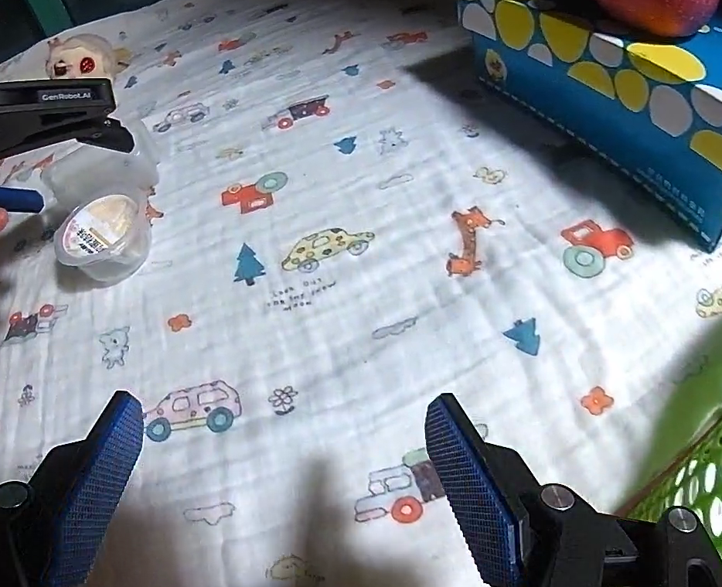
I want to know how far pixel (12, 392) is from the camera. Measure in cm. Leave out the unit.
23.0
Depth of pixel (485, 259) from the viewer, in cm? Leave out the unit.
23.7
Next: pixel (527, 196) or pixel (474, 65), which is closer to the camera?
pixel (527, 196)
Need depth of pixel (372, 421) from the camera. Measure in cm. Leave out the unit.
19.5
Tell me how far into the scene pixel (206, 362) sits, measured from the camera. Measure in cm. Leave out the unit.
22.8
